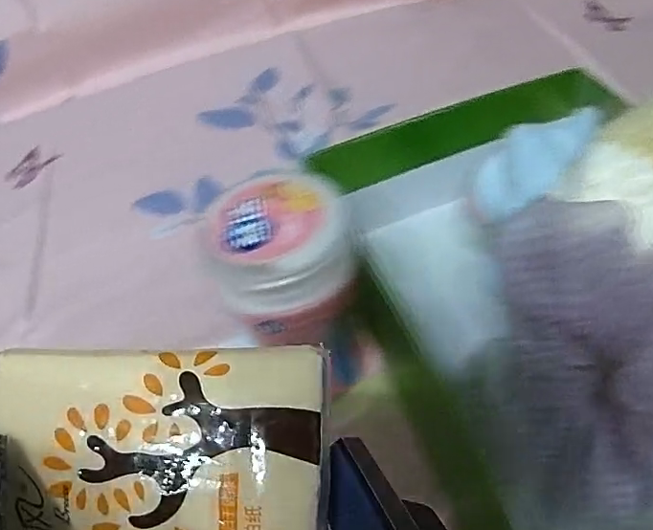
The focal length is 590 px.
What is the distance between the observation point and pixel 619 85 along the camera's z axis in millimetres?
450

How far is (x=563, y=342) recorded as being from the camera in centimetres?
22.2

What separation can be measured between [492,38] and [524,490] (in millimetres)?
418

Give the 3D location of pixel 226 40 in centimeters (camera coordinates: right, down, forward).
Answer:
(-9.7, -24.2, 59.8)

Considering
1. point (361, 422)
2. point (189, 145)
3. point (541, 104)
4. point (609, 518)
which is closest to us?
point (609, 518)

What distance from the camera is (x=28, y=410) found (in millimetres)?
107

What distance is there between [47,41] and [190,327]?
16.51 inches

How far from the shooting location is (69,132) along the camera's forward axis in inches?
20.42

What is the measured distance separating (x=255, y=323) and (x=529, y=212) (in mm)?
122

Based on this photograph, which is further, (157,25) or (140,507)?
(157,25)

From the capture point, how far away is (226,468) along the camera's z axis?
4.02 inches

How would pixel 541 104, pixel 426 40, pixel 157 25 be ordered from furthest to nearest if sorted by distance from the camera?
1. pixel 157 25
2. pixel 426 40
3. pixel 541 104

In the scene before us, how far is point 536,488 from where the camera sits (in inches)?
8.81

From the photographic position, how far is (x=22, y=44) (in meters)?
0.553

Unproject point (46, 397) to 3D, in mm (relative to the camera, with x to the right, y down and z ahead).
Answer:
(-56, 27, 107)

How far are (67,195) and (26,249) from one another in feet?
0.204

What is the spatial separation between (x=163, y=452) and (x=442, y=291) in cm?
24.5

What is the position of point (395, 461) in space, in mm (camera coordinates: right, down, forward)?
(36, 90, 265)

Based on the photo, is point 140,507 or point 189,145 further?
point 189,145

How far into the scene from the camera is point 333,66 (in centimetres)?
50.6

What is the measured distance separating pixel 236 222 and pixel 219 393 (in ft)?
0.461

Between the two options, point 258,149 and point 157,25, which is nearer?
point 258,149

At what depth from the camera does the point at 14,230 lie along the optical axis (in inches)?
16.89
